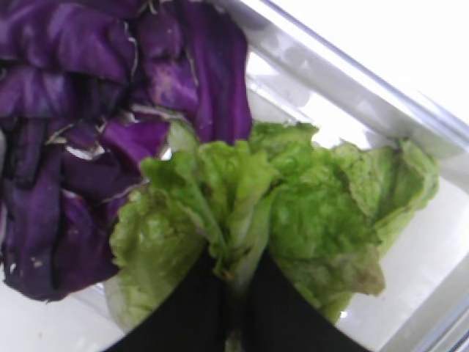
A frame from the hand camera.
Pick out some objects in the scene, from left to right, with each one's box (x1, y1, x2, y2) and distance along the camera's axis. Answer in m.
1. purple cabbage: [0, 0, 136, 83]; 0.107 m
2. purple cabbage: [0, 65, 78, 118]; 0.112 m
3. purple cabbage: [3, 146, 63, 300]; 0.123 m
4. purple cabbage: [12, 119, 48, 188]; 0.122 m
5. purple cabbage: [47, 119, 99, 152]; 0.128 m
6. purple cabbage: [53, 191, 118, 295]; 0.118 m
7. purple cabbage: [62, 152, 141, 205]; 0.124 m
8. purple cabbage: [100, 120, 169, 174]; 0.121 m
9. purple cabbage: [134, 4, 184, 61]; 0.112 m
10. purple cabbage: [143, 57, 199, 118]; 0.118 m
11. purple cabbage: [165, 0, 252, 144]; 0.112 m

